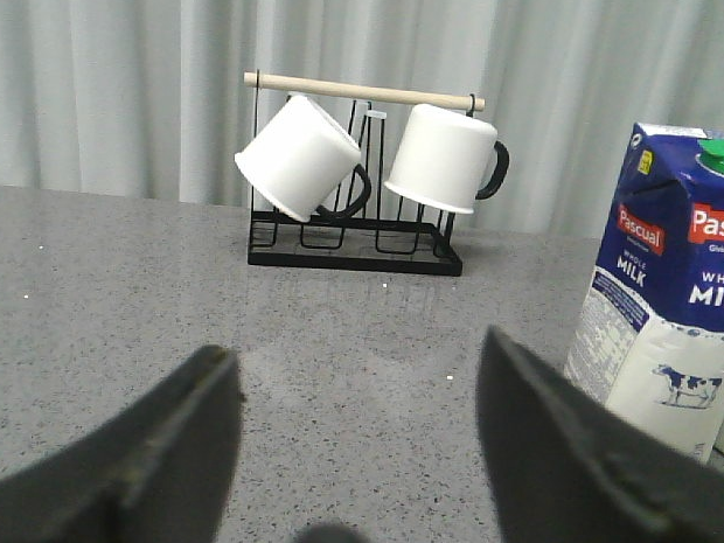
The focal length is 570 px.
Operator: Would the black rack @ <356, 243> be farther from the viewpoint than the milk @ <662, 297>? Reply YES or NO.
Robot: YES
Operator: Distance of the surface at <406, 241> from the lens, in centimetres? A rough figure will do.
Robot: 69 cm
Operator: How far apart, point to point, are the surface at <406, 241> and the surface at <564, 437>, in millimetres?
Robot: 613 mm
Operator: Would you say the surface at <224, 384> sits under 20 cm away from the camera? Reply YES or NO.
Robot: YES
